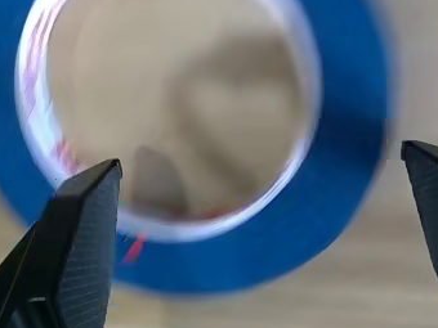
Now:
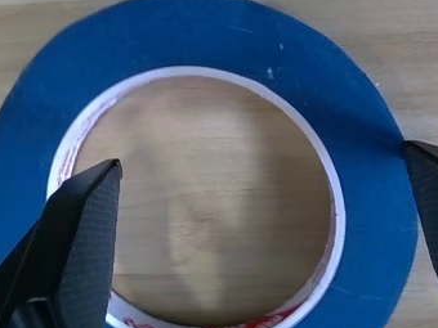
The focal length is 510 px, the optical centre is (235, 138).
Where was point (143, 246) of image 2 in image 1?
[120, 122]
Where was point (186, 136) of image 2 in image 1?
[166, 5]
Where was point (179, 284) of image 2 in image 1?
[155, 164]
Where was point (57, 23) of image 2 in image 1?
out of view
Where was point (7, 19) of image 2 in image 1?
out of view
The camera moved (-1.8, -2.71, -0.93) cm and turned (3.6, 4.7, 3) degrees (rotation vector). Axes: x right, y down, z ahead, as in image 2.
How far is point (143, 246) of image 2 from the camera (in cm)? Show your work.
Match in image 1: (120, 122)
Lens distortion: small
Corrected for the turn = (120, 122) rotated by (-3.6, -4.7, -3) degrees = (75, 161)
Disparity in y = 161 - 246 = -85 px
Pixels from centre = 161 - 138 = 23 px
Depth = (focal length * move down - pixels from centre * move ahead) / disparity = (510 * (-2.71) - 23 * (-0.93)) / (-85) = (-1382.1 - (-21.39)) / (-85) = -1360.71 / (-85) = 16.0 cm
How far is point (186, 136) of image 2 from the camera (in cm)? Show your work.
Match in image 1: (166, 5)
Lens distortion: small
Corrected for the turn = (166, 5) rotated by (-3.6, -4.7, -3) degrees = (118, 42)
Disparity in y = 42 - 136 = -94 px
Pixels from centre = 42 - 138 = -96 px
Depth = (focal length * move down - pixels from centre * move ahead) / disparity = (510 * (-2.71) - (-96) * (-0.93)) / (-94) = (-1382.1 - 89.28) / (-94) = -1471.38 / (-94) = 15.7 cm
